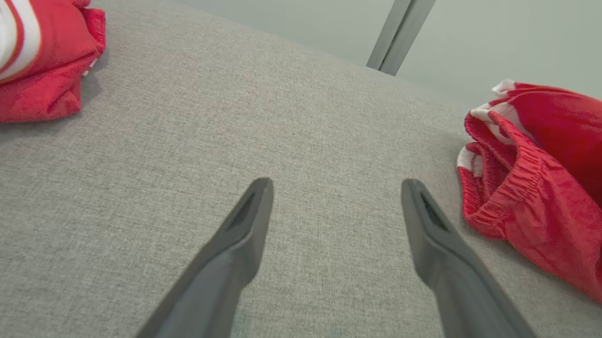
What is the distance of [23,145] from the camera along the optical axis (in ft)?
0.585

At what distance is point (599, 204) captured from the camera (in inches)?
7.81

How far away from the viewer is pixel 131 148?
19.5 centimetres

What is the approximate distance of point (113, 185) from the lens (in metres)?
0.176

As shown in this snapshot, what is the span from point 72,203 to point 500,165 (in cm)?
27.5

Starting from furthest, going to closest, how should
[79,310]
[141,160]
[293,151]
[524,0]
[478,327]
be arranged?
[524,0] > [293,151] > [141,160] > [79,310] > [478,327]

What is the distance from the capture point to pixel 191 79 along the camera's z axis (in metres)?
0.260

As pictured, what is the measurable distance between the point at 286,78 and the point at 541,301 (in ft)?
0.881

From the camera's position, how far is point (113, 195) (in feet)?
0.565

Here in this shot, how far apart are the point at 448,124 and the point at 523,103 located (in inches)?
3.99

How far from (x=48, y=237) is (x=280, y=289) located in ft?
0.357

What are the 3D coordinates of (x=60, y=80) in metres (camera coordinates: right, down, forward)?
(-0.133, -0.049, 0.184)

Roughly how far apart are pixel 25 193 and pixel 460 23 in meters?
0.735

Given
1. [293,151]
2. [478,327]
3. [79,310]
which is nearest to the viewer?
[478,327]

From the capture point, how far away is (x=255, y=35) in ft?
1.225

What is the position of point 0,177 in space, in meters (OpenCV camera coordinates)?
(-0.147, 0.004, 0.163)

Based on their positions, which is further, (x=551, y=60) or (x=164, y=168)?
(x=551, y=60)

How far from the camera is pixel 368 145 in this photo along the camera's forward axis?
0.262 m

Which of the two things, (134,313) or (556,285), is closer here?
(134,313)

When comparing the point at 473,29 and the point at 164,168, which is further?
the point at 473,29

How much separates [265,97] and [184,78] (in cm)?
6.3

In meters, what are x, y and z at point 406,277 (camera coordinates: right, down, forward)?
(0.063, 0.064, 0.184)

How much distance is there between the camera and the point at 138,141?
200mm
